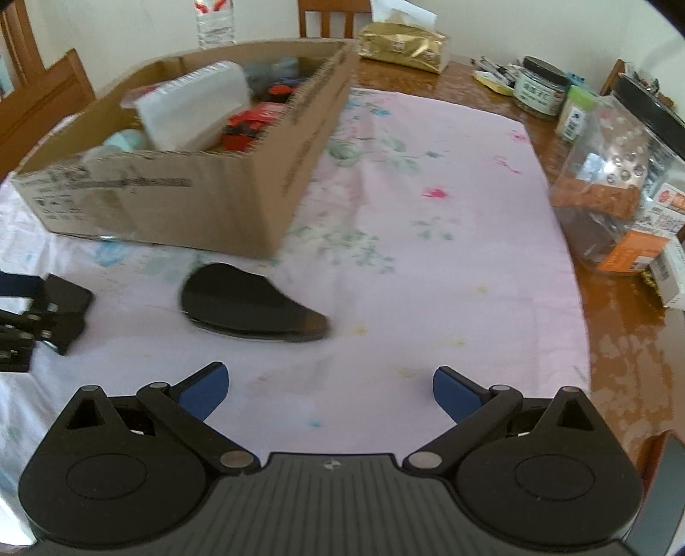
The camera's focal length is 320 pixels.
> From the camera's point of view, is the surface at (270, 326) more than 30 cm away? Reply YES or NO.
NO.
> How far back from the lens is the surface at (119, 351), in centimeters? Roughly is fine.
16 cm.
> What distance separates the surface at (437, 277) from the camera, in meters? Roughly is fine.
0.18 m.
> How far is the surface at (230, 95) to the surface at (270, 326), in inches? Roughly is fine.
7 in.
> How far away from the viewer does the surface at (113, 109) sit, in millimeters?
245 mm.
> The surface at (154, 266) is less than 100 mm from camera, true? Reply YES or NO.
NO.
